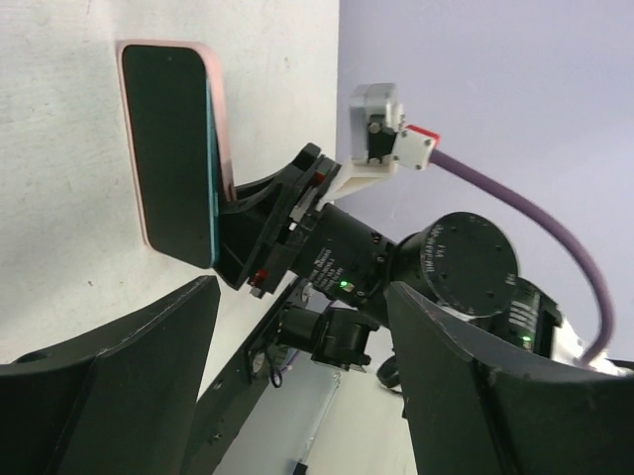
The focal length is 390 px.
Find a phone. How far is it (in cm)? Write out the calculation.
Pixel: (172, 91)
Edges: (166, 41), (192, 265)
Size in the image = sqrt((192 - 166)^2 + (265 - 41)^2) = 226 px
Physical size: about 14.9 cm
Depth = focal length * physical size / size in the image = 390 * 14.9 / 226 = 25.7 cm
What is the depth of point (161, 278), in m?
0.333
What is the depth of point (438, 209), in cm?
73.5
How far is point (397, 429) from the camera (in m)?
2.475
